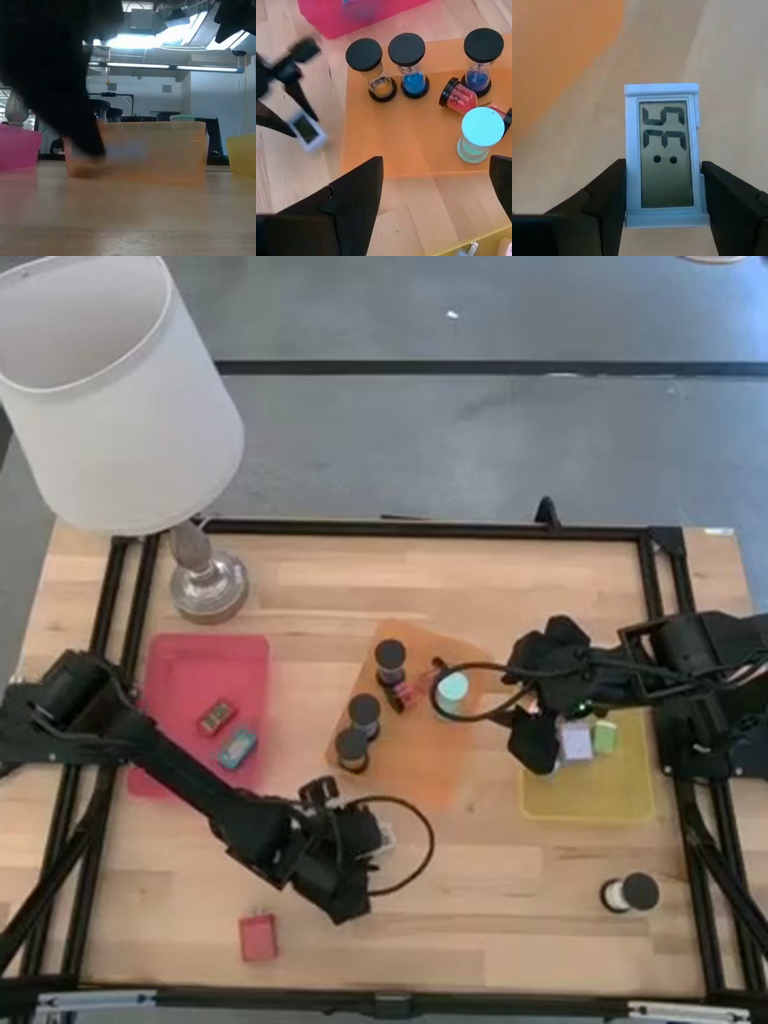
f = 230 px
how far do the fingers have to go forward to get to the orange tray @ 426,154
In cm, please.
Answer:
20.7
